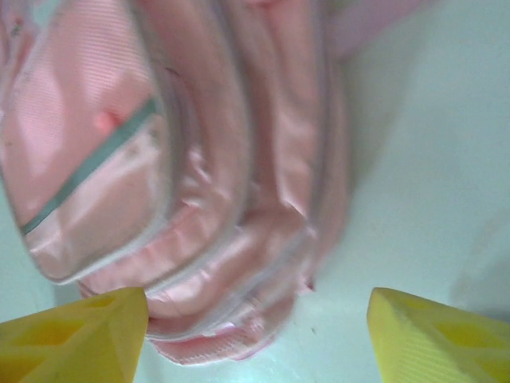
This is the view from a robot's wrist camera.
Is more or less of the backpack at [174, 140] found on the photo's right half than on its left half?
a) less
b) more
a
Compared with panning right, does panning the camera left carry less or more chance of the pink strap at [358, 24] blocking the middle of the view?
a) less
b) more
a
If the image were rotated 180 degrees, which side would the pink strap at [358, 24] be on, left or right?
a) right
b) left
b
